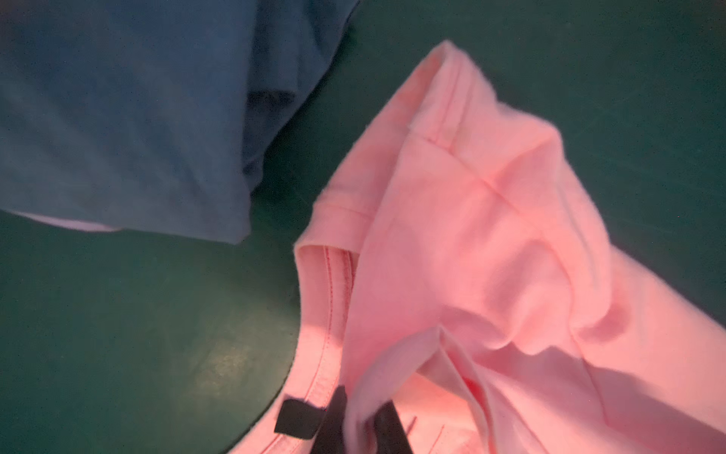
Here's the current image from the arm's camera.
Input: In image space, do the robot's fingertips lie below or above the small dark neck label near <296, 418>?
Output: above
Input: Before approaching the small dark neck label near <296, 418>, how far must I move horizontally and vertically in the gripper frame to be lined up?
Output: left: 3.0 centimeters, down: 4.3 centimeters
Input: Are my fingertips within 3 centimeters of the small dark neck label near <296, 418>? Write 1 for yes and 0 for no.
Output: 0
